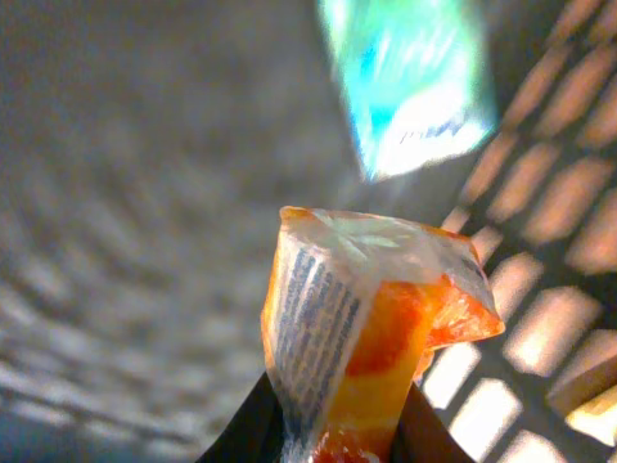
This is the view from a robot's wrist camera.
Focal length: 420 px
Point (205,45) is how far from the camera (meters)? Approximately 0.170 meters.
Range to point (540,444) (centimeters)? 10.8 centimeters from the camera.
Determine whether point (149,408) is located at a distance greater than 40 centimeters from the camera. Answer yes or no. no
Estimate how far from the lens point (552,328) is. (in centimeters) Point (552,328) sits about 11.6 centimeters away.
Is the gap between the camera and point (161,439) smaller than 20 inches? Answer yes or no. yes
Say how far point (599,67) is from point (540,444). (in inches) About 4.8 inches, straight-line.
